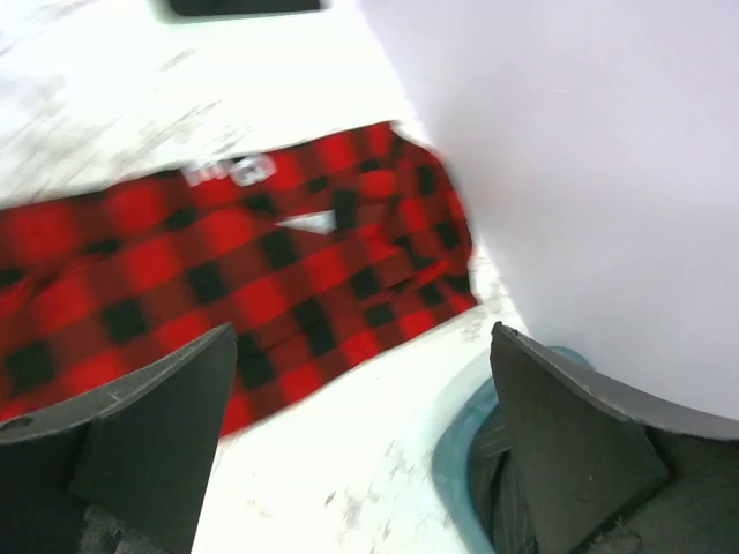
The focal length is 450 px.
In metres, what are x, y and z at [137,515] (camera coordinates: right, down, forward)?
(-0.045, 0.047, 0.088)

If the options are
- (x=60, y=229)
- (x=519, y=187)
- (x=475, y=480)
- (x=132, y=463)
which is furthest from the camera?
(x=519, y=187)

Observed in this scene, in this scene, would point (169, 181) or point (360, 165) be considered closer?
point (169, 181)

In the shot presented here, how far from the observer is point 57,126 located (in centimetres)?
41.9

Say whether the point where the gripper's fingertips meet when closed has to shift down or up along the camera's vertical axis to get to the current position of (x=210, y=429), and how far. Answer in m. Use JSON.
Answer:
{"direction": "down", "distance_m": 0.022}

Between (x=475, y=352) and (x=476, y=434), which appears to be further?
(x=475, y=352)

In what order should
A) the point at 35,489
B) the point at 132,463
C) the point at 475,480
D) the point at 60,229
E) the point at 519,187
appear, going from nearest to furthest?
the point at 35,489, the point at 132,463, the point at 60,229, the point at 475,480, the point at 519,187

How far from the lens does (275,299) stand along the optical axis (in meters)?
0.442

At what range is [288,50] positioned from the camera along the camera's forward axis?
555mm

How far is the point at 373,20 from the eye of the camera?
1.972ft

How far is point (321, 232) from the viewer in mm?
486

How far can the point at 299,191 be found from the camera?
500 millimetres

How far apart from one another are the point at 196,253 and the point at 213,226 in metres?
0.031

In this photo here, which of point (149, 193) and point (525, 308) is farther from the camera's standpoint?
point (525, 308)

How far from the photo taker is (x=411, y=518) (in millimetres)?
471

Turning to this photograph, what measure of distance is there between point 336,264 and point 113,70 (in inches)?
11.84

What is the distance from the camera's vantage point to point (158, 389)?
9.7 cm

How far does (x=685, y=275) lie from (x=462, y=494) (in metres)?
0.297

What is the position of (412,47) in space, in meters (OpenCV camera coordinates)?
(0.058, -0.292, 0.569)

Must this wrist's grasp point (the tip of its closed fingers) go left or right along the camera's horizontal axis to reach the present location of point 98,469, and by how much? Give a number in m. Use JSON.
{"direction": "left", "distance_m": 0.043}

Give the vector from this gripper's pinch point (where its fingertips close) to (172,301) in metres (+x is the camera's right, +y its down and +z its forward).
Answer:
(-0.175, 0.001, 0.259)

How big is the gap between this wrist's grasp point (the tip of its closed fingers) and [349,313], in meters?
0.338

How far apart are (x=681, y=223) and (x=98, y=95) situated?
0.572 meters

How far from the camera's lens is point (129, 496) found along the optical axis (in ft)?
0.278

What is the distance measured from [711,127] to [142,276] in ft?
1.641

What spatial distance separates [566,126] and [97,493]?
49.5cm

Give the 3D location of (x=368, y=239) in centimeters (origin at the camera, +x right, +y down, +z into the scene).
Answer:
(0.2, -4.3, 50.8)
